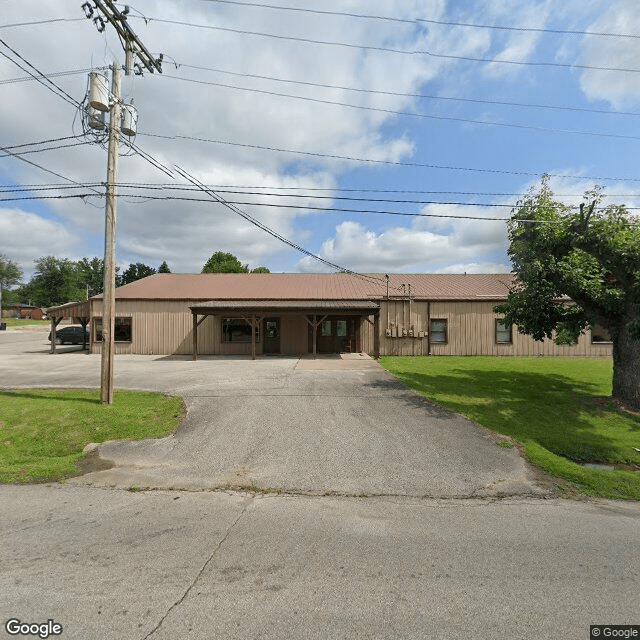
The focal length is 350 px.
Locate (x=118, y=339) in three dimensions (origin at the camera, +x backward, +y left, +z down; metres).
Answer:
(-21.34, 12.15, 1.18)

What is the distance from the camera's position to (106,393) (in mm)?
8938

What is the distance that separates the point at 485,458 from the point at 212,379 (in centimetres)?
923

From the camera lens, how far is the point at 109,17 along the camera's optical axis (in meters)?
8.03

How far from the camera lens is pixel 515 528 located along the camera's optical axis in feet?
13.1

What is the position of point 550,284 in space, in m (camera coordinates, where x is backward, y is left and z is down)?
(-10.09, -6.57, -1.01)

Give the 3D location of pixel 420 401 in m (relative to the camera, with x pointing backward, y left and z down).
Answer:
(-9.63, -2.73, 2.22)

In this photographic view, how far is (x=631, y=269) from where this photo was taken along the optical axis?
9.40 meters

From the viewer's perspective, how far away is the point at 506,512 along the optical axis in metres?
4.38

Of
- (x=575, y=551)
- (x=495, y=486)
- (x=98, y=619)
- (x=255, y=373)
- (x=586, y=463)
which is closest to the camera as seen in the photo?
(x=98, y=619)

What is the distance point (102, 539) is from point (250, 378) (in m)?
8.94

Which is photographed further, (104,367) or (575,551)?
(104,367)

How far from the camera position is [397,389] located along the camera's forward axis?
36.2 ft

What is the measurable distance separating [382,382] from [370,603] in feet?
31.1

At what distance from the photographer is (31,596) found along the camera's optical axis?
2.81 meters

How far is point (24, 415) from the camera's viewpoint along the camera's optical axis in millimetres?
7867

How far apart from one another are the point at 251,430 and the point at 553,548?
17.6 ft

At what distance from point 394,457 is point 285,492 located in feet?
7.15

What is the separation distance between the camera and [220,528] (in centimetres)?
388

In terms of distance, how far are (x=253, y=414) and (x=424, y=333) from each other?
14.8 m

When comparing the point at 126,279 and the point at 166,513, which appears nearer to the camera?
the point at 166,513

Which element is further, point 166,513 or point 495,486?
point 495,486

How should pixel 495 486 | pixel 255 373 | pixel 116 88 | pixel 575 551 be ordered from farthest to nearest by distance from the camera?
pixel 255 373 > pixel 116 88 > pixel 495 486 > pixel 575 551
